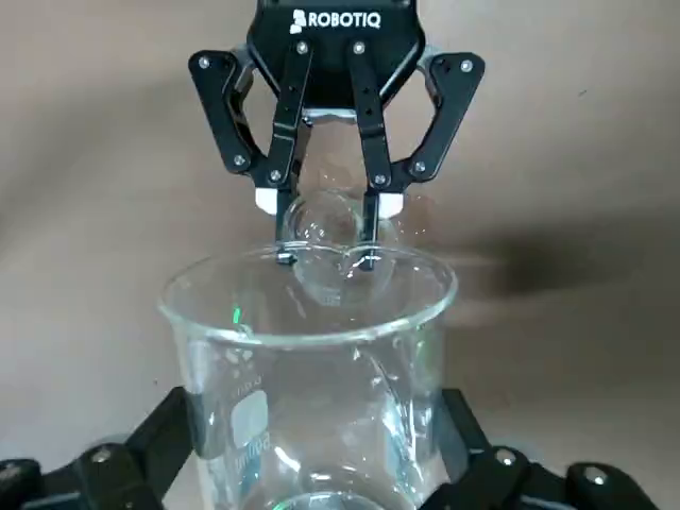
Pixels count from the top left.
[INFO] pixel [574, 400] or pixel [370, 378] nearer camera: pixel [370, 378]
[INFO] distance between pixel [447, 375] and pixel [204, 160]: 283 mm
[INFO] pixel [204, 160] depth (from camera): 367 mm
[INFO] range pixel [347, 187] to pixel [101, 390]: 277 mm
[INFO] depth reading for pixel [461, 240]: 357 mm
